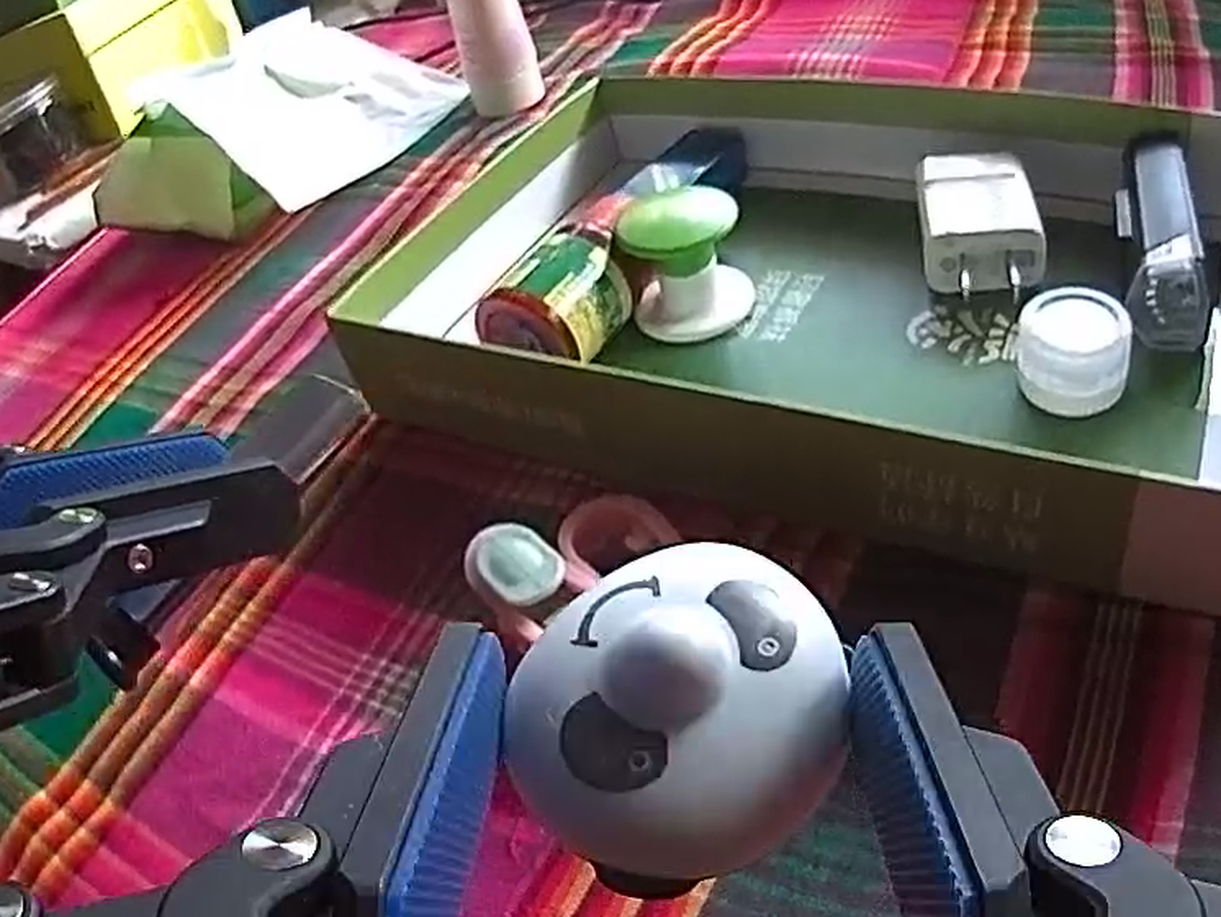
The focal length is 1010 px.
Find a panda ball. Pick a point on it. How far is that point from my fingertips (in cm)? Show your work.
Where the fingertips would meet: pixel (675, 675), depth ~ 12.9 cm
Panda ball: pixel (678, 713), depth ~ 11.1 cm
Forward = object depth - fingertip depth = 11.1 - 12.9 = -1.8 cm
Right of the fingertips ~ 0.0 cm
Down from the fingertips ~ 0.0 cm
Total distance = sqrt(forward**2 + right**2 + down**2) = sqrt((-1.8)**2 + 0.0**2 + 0.0**2) = 1.8 cm
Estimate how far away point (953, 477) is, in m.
0.185
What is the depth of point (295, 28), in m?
0.454
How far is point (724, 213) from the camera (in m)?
0.265
